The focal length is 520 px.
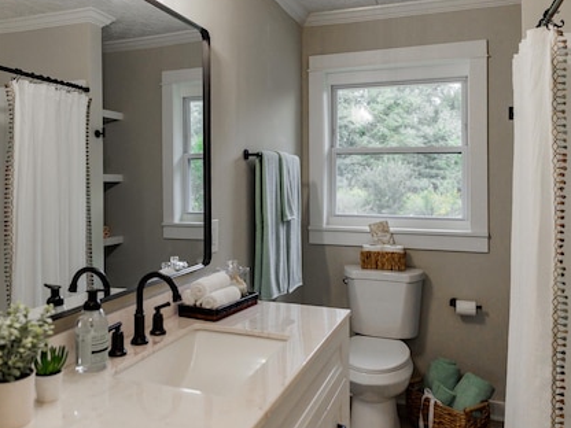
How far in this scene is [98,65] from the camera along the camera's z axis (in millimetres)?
1436

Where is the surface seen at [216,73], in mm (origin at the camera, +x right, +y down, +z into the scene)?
(-288, -585, 2104)

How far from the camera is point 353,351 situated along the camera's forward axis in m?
2.82

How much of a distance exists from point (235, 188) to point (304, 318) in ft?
2.59

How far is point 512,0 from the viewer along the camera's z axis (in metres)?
2.99

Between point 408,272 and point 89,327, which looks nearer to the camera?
point 89,327

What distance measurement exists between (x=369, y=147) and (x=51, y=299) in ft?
8.17

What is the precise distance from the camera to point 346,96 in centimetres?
341

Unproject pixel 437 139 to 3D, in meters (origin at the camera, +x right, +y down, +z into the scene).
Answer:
(0.93, -0.46, 3.27)

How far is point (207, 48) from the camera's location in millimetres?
1990

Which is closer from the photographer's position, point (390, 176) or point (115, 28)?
point (115, 28)

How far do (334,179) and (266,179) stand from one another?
3.48 feet

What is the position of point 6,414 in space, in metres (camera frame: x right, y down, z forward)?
(-0.51, 0.37, 0.92)

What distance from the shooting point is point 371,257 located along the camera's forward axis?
124 inches

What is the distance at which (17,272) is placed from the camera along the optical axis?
3.76ft

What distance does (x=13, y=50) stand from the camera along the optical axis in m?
1.11

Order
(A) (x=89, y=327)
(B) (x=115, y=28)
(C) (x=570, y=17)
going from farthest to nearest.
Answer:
(C) (x=570, y=17)
(B) (x=115, y=28)
(A) (x=89, y=327)

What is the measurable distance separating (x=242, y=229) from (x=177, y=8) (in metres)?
1.02

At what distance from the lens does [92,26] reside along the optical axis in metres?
1.40

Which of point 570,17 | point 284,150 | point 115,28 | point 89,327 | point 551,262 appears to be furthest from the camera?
point 284,150

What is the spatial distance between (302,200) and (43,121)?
2273 millimetres

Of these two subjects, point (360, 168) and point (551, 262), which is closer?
point (551, 262)

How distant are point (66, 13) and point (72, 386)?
94cm
